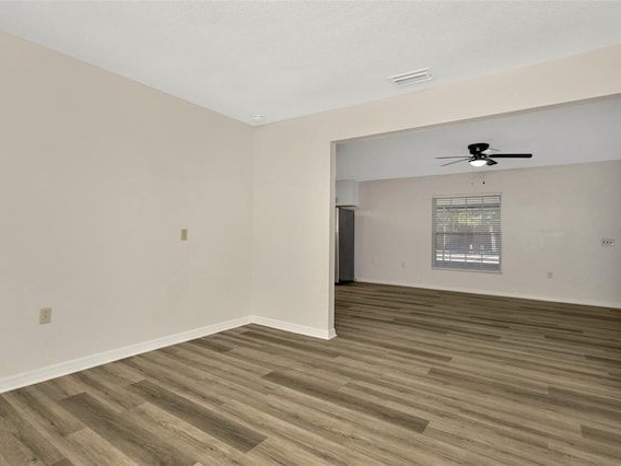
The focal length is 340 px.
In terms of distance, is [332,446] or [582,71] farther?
[582,71]

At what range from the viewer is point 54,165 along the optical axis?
2.65m

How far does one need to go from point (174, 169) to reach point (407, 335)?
10.3 ft

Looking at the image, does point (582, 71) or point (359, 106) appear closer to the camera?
point (582, 71)

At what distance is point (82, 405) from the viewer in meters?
2.23

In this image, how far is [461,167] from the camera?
6706 millimetres

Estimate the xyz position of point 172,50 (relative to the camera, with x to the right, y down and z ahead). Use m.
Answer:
(-1.05, -1.39, 2.59)

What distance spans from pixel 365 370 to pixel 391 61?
8.34ft

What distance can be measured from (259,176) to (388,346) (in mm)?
2531

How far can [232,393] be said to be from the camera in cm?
245

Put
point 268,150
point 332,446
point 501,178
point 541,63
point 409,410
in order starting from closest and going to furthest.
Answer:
point 332,446 < point 409,410 < point 541,63 < point 268,150 < point 501,178

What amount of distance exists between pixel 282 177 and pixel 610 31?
3.08m

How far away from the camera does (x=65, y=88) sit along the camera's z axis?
2.71 metres

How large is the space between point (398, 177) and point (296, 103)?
486 cm

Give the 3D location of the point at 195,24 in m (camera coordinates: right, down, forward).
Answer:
(-0.76, -1.38, 2.25)

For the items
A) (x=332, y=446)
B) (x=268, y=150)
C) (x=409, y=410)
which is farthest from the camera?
(x=268, y=150)

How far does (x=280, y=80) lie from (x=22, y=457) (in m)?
3.07

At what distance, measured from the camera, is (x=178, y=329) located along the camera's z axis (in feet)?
11.7

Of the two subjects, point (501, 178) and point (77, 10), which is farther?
point (501, 178)

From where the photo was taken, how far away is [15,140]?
2458 mm

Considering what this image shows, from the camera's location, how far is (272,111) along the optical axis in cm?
382

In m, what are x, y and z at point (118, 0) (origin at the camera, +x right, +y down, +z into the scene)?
(-1.15, -1.39, 2.04)

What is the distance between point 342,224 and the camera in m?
8.21
